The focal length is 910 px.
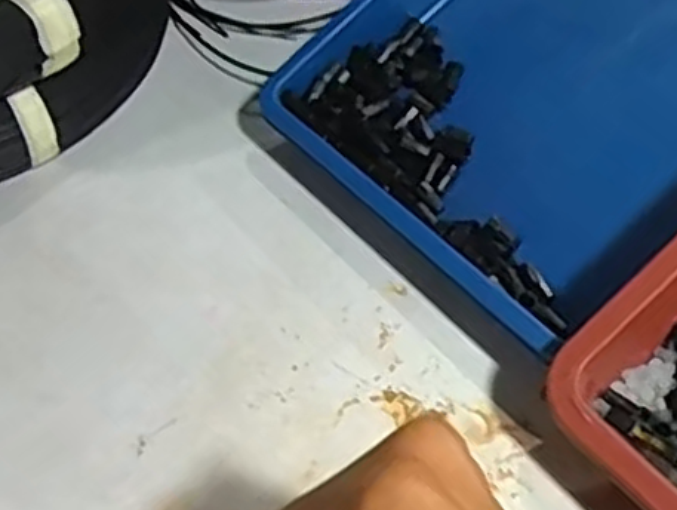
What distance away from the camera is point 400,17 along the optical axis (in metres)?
0.524

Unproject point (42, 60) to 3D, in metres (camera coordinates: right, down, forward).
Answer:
(-0.151, -0.099, 0.458)

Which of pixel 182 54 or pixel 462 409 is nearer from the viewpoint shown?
pixel 462 409

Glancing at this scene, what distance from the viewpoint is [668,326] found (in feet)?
1.278

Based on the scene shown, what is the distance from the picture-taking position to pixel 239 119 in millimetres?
536

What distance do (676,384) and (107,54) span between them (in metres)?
0.331

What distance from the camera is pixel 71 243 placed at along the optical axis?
46.5cm

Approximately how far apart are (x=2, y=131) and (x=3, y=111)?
11mm

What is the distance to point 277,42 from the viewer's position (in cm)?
59.6

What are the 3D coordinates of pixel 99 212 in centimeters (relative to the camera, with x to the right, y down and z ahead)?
(-12.9, -2.3, 48.3)

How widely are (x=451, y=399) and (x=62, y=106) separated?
264mm

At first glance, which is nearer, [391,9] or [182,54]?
[391,9]

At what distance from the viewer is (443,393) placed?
40.6 centimetres

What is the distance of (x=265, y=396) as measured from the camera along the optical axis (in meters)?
0.402

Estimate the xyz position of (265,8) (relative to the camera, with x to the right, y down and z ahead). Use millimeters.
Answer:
(-51, -170, 635)

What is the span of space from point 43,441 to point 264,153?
21.2 cm

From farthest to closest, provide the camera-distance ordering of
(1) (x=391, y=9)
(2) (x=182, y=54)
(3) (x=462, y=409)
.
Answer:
1. (2) (x=182, y=54)
2. (1) (x=391, y=9)
3. (3) (x=462, y=409)

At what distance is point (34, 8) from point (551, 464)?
0.324 metres

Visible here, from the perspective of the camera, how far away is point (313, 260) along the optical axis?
457 mm

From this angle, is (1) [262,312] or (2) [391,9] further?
(2) [391,9]

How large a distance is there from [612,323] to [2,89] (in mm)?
313

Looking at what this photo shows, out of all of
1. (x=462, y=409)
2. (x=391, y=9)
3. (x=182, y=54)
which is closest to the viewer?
(x=462, y=409)

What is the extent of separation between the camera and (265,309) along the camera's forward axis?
0.434m
